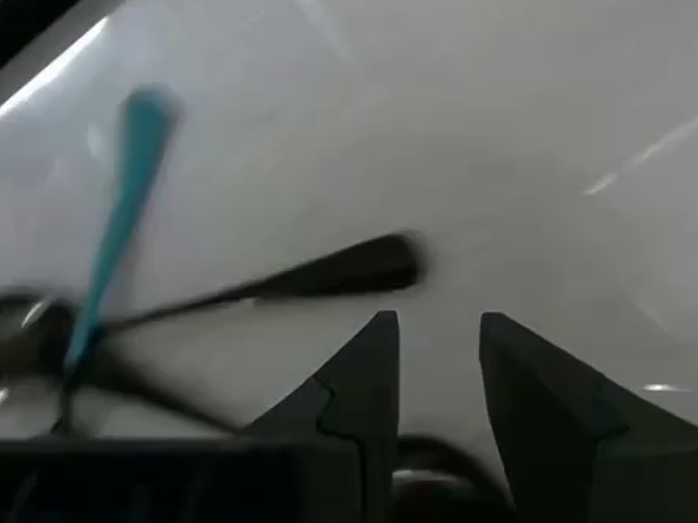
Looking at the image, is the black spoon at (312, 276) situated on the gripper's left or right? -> Easy: left.
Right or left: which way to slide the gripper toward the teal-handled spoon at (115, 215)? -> I'm going with left.
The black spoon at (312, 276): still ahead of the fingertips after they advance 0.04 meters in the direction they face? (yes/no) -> yes
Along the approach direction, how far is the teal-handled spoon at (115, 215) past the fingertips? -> 8.0 centimeters more.
